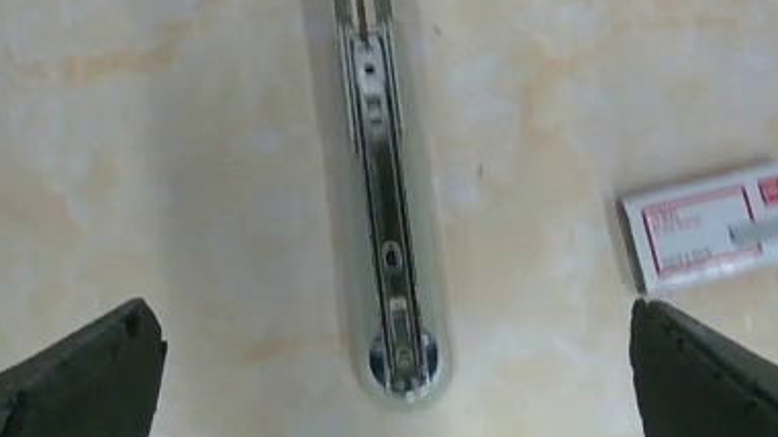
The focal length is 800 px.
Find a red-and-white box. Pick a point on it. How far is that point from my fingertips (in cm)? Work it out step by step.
Where the fingertips would meet: pixel (397, 322), depth ≈ 14.9 cm
Red-and-white box: pixel (715, 225), depth ≈ 30.9 cm
Ahead = object depth − fingertip depth = 30.9 − 14.9 = 16.0 cm
Right of the fingertips ≈ 12.5 cm
Down from the fingertips ≈ -1.7 cm
Distance = √(ahead² + right² + down²) = √(16.0² + 12.5² + (-1.7)²) = 20.4 cm
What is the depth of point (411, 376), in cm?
31.4
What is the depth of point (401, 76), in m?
0.326
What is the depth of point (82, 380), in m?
0.113
